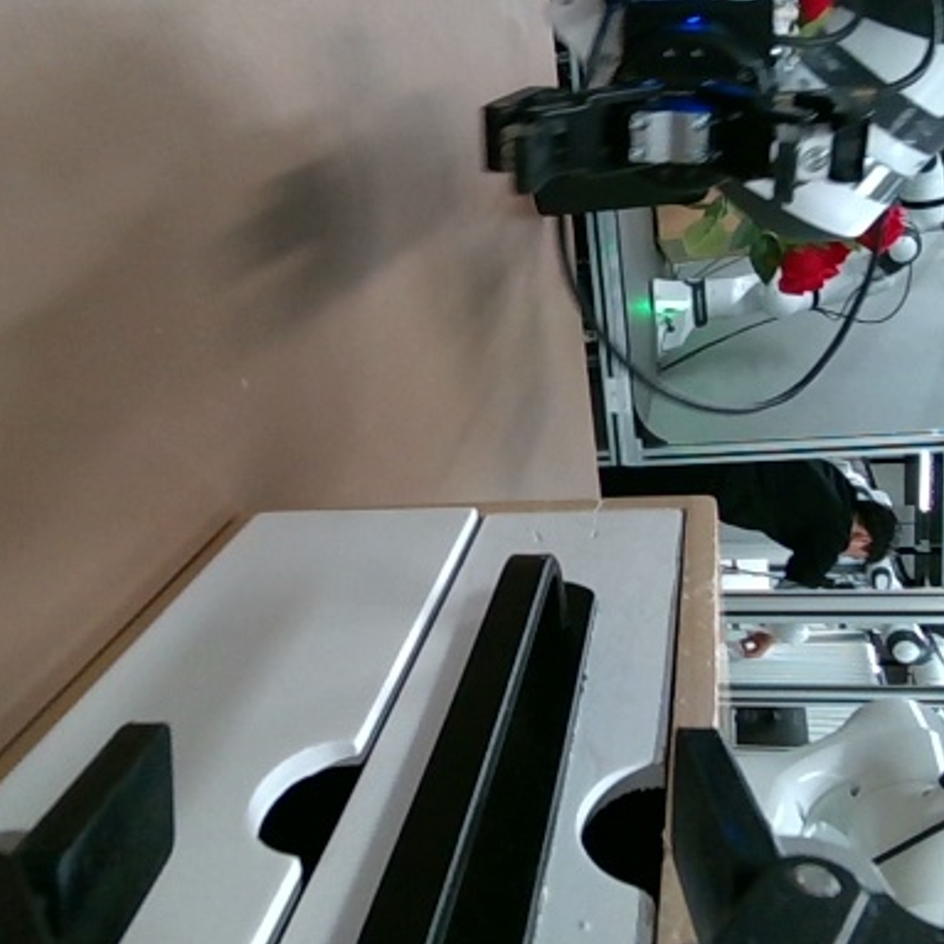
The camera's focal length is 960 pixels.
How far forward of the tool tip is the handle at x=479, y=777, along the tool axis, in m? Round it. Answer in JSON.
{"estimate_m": 0.04}
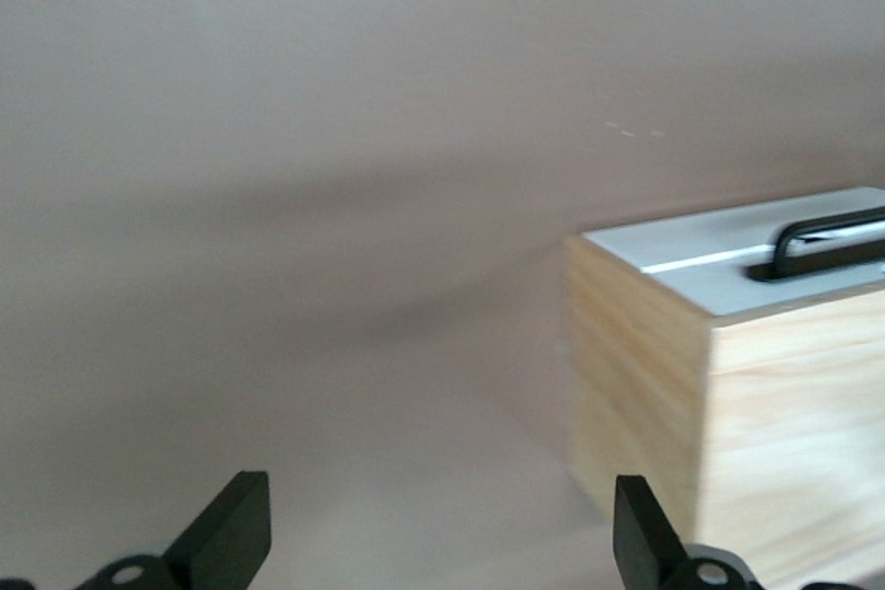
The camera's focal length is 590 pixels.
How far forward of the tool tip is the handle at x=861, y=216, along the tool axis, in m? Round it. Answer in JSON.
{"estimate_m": 0.24}
